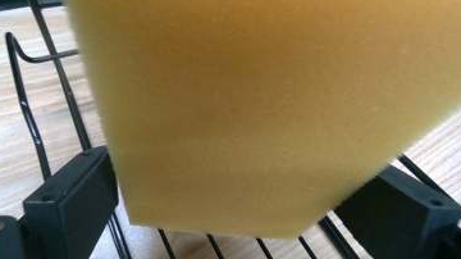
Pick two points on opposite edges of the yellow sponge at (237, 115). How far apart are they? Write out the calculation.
Physical span: about 5.6 cm
Endpoints: (100, 115), (447, 115)
Span in pixels = 447 - 100 = 347 px
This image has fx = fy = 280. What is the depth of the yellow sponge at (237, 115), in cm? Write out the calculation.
Depth = focal length * physical span / span in pixels = 280 * 5.6 / 347 = 4.5 cm
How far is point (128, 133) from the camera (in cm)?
5.2
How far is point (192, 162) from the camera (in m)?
0.06
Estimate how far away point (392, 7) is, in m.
0.03
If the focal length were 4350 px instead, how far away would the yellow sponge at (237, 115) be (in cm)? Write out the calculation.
Depth = focal length * physical span / span in pixels = 4350 * 5.6 / 347 = 70.2 cm
